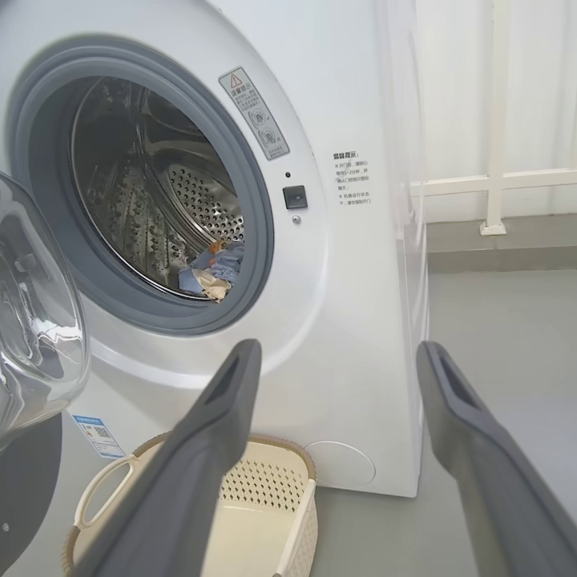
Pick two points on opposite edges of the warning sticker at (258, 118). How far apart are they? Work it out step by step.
True size ≈ 8.0 cm
Edge pixels: (230, 72), (281, 155)
Size in the image = √((281 - 230)² + (155 - 72)²) = 97 px
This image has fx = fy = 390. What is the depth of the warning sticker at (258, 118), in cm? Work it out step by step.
Distance from the camera = focal length · true size / size in the image = 390 · 8.0 / 97 = 32.2 cm
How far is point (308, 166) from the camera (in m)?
0.353
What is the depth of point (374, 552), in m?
0.491
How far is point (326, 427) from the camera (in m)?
0.497
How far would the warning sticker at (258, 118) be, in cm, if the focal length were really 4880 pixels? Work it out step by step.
Distance from the camera = focal length · true size / size in the image = 4880 · 8.0 / 97 = 402.5 cm
